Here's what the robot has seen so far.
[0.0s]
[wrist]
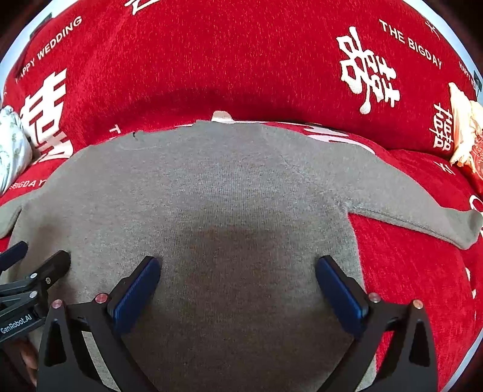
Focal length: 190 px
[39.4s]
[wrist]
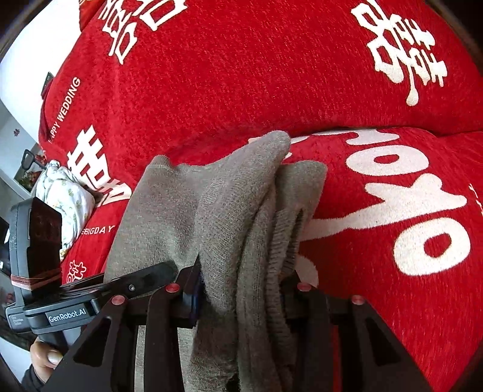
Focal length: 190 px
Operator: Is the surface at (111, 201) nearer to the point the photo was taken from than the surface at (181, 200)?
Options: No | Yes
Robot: No
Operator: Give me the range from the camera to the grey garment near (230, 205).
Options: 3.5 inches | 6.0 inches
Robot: 3.5 inches
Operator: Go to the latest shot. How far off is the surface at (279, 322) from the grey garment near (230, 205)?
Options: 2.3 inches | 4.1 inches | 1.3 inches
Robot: 2.3 inches
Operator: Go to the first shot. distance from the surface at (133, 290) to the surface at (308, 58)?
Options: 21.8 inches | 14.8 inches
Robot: 14.8 inches
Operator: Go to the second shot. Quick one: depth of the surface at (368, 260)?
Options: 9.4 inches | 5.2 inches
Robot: 5.2 inches
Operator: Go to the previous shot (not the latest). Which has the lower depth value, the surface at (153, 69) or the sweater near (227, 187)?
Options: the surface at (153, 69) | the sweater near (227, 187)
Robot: the sweater near (227, 187)
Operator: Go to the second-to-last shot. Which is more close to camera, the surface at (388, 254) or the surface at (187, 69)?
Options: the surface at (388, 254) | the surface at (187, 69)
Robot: the surface at (388, 254)
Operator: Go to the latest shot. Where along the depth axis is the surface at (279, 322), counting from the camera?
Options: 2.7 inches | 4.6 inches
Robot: 2.7 inches
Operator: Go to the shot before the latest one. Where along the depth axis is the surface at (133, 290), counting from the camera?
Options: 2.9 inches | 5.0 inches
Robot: 2.9 inches
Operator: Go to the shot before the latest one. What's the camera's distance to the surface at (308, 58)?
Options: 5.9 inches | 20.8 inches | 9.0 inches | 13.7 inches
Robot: 9.0 inches
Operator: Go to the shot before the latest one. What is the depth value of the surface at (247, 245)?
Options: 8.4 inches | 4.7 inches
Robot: 4.7 inches
